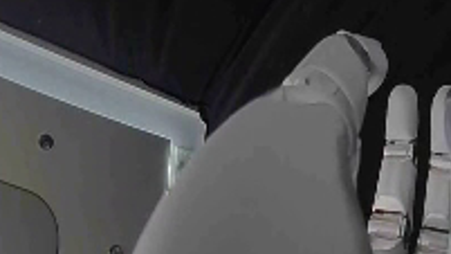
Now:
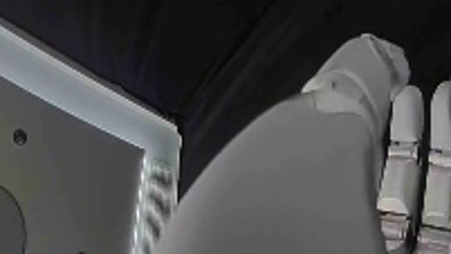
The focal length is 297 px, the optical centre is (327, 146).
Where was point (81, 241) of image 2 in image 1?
[115, 235]
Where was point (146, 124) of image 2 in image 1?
[170, 115]
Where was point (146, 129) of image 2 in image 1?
[171, 119]
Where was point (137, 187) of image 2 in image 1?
[166, 178]
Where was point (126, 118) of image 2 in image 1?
[149, 112]
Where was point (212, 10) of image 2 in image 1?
out of view
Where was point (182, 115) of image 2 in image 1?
[204, 102]
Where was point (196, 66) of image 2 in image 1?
[214, 52]
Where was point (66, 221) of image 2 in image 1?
[97, 220]
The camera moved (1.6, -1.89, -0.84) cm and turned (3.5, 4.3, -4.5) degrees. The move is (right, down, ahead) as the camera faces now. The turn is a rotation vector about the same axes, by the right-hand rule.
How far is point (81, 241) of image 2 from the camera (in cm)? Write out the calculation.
Same point in image 1: (115, 235)
Lens distortion: too large to triangulate
Estimated depth ≈ 104.2 cm
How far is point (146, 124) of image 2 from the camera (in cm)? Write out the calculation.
Same point in image 1: (170, 115)
Lens distortion: too large to triangulate
Estimated depth ≈ 141.3 cm
